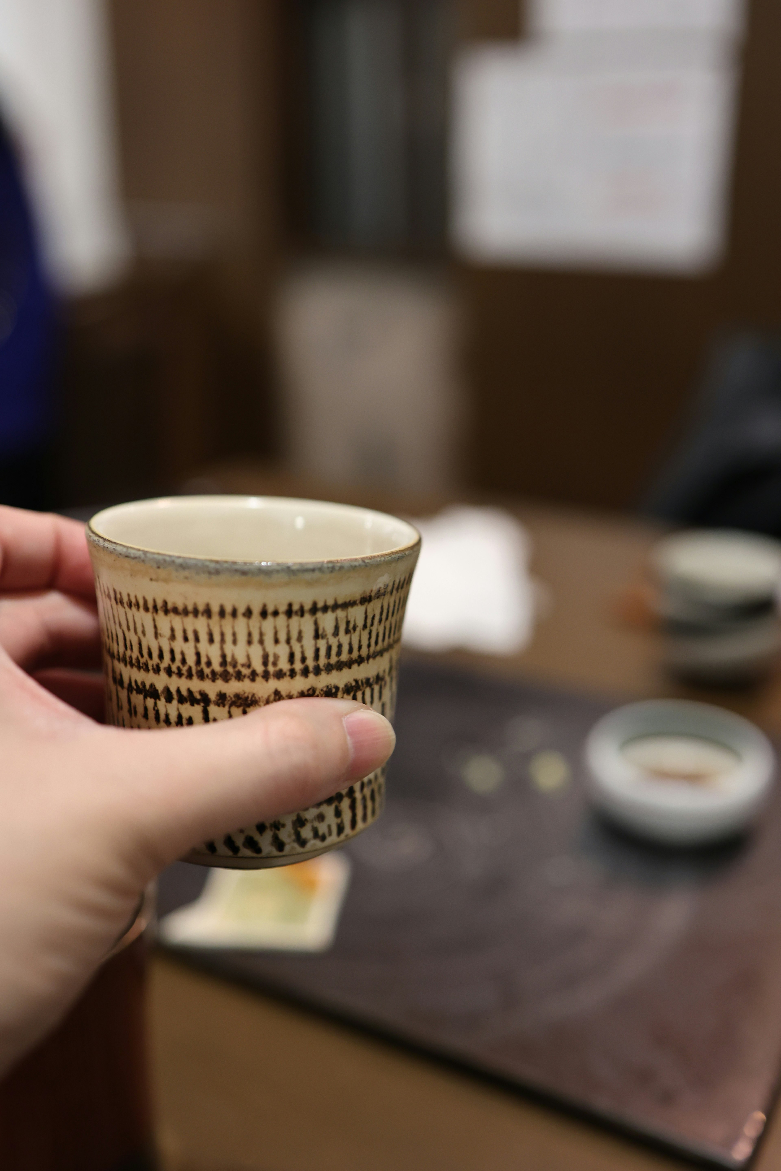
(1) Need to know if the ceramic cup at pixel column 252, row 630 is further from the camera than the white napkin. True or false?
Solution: False
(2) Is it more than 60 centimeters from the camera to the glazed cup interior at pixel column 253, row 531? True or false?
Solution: False
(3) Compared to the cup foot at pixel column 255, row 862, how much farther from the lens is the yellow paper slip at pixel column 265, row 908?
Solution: 14.7 centimeters
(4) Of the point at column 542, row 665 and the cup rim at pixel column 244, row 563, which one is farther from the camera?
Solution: The point at column 542, row 665
